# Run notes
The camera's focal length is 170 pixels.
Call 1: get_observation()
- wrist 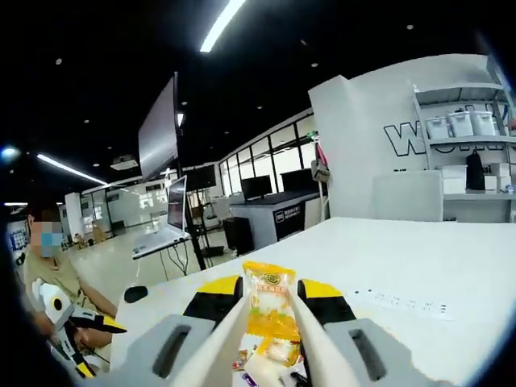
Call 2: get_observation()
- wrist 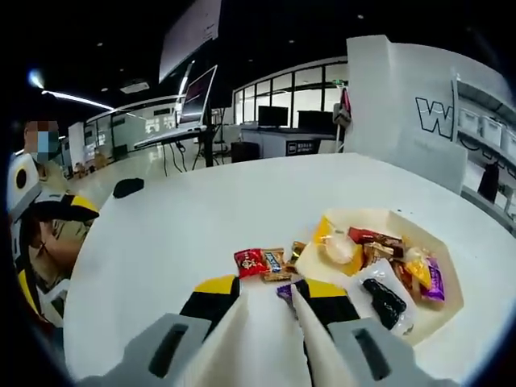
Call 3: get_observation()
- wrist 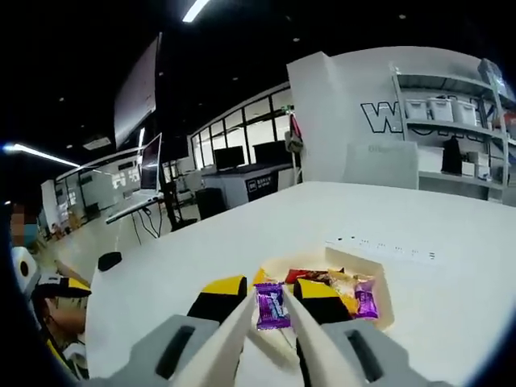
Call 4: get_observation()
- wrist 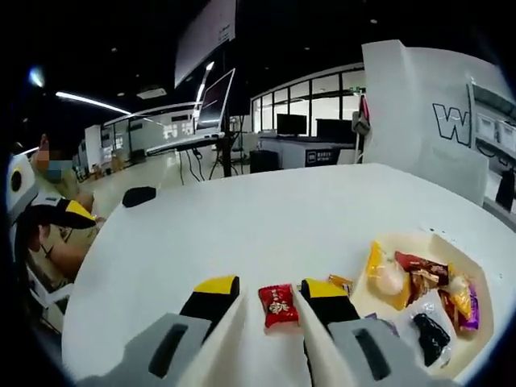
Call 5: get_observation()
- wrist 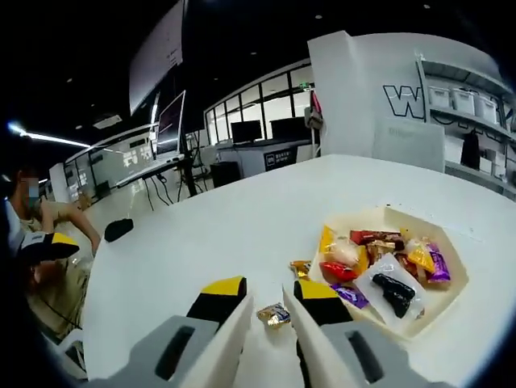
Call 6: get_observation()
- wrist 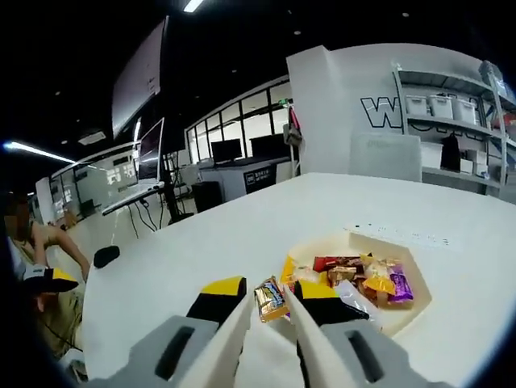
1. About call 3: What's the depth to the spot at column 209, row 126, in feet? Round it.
16 feet
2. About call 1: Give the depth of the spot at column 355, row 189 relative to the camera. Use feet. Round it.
7 feet
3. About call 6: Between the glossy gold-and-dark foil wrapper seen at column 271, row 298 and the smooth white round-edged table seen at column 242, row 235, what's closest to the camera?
the glossy gold-and-dark foil wrapper
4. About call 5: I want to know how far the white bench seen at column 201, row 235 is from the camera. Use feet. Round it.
1 foot
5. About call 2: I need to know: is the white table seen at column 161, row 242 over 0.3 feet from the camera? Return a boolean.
true
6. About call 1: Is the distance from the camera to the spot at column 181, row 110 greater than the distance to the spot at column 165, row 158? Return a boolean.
true
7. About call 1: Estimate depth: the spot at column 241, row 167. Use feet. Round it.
17 feet
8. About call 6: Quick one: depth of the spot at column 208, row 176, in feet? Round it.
9 feet
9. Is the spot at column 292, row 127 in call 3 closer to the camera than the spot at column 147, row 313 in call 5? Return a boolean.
false
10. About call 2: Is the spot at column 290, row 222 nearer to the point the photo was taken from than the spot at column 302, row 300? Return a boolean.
false
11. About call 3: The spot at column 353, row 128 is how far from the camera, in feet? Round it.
7 feet
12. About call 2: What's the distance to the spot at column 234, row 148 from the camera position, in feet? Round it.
8 feet
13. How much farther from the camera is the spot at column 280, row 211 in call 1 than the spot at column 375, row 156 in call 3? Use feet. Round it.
5 feet
